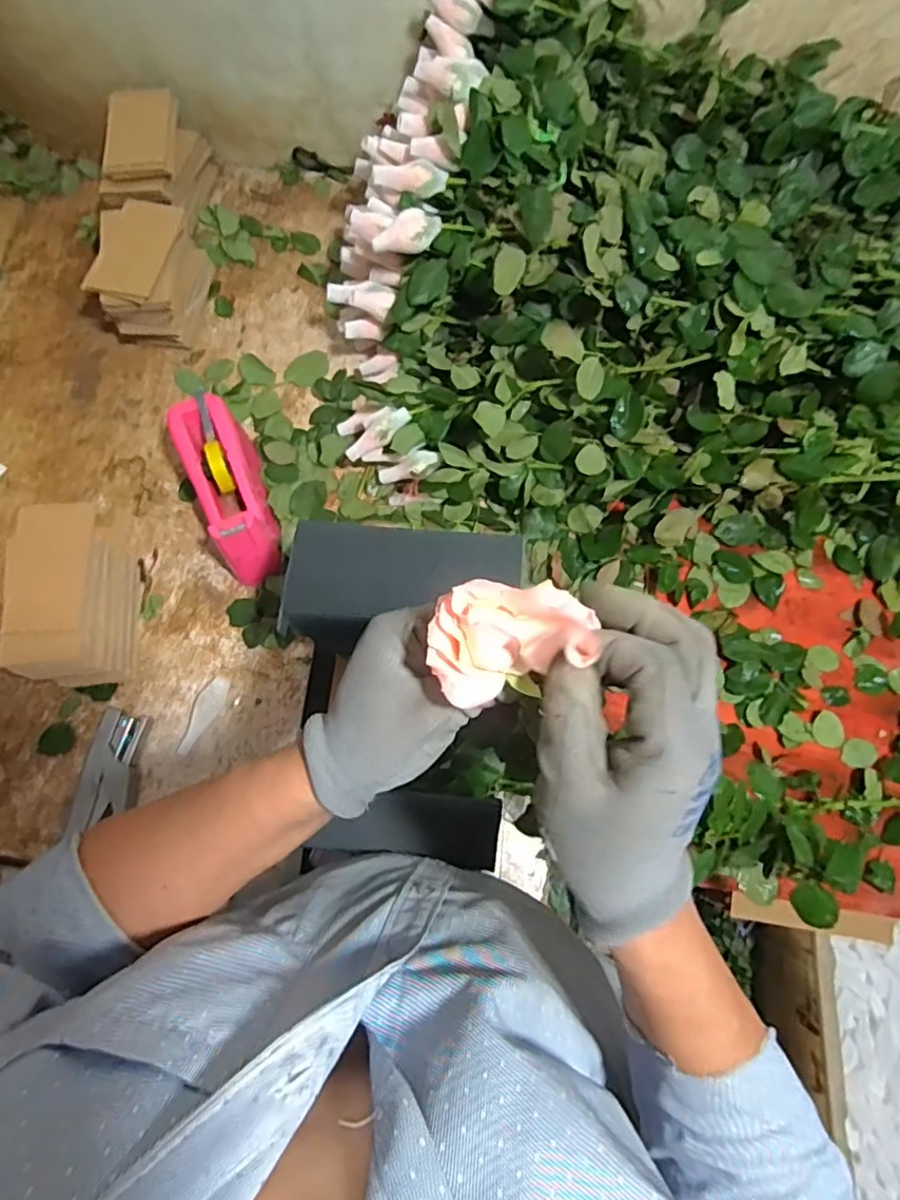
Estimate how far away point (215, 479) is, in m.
0.657
